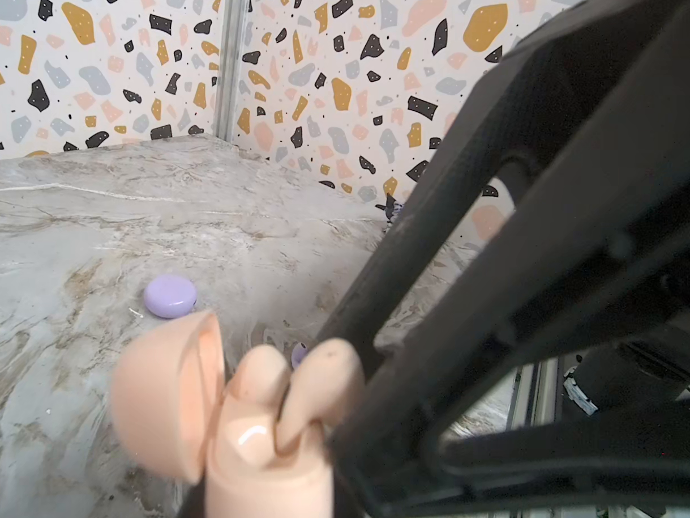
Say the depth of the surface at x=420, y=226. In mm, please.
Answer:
85
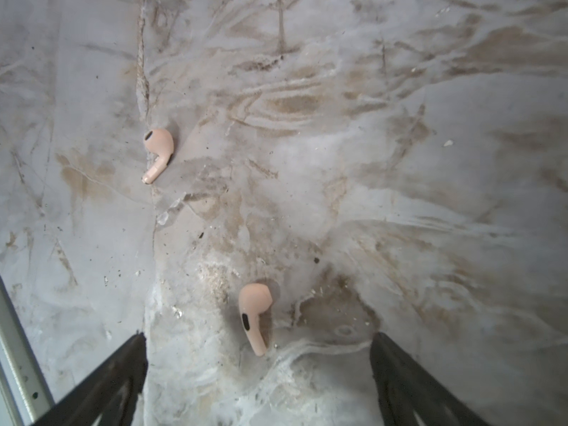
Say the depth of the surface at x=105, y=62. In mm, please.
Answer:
157
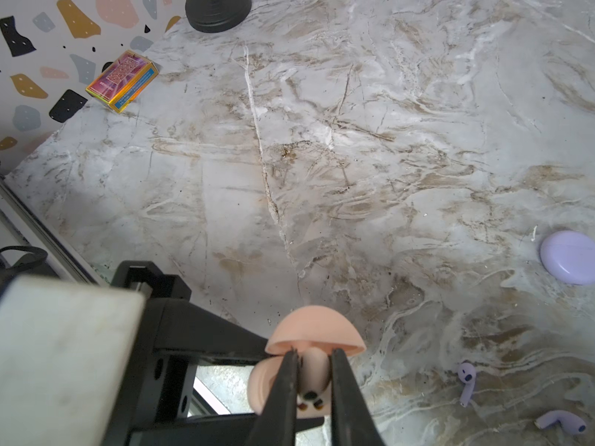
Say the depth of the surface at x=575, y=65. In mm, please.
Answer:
309
